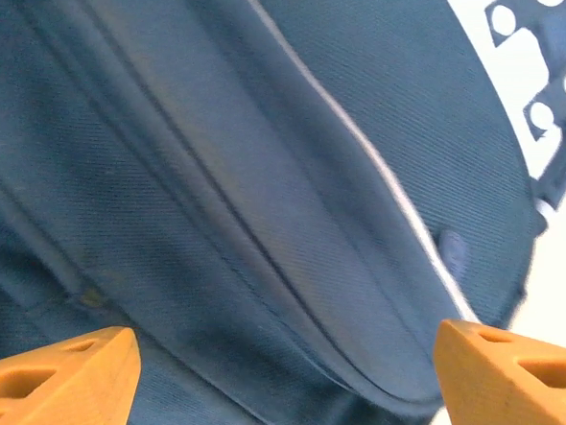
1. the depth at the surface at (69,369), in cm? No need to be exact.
Approx. 7cm
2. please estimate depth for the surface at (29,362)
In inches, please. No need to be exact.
Approx. 3in
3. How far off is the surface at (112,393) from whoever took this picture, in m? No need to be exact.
Approx. 0.08m
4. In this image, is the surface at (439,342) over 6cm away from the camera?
Yep
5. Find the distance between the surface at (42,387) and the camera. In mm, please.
Approx. 65mm
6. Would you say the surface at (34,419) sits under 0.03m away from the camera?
Nope
